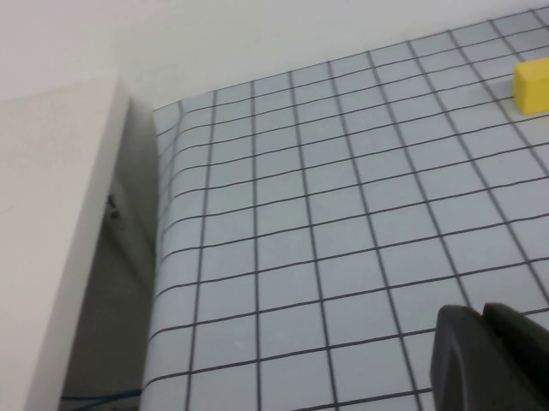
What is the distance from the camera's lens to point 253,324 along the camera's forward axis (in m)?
0.37

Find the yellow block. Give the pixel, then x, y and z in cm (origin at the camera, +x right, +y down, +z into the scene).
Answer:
(532, 86), at (22.7, -11.0, 46.7)

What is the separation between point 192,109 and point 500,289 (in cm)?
41.3

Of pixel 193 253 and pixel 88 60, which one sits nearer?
pixel 193 253

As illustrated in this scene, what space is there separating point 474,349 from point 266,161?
0.43 meters

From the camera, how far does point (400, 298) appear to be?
360 mm

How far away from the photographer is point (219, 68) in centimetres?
64.1

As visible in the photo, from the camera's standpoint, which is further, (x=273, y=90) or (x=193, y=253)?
(x=273, y=90)

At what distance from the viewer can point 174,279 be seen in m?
0.42

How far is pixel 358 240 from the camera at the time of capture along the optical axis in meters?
0.41

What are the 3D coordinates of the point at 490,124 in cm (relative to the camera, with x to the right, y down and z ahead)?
(19.6, -7.9, 48.3)

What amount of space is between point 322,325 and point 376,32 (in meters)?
0.41

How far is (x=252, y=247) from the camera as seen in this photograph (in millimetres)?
428

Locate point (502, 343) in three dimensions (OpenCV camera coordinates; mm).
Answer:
(41, 24, 96)

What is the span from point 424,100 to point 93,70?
388 millimetres

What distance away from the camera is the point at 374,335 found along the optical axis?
34.4cm

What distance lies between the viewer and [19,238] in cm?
44.5
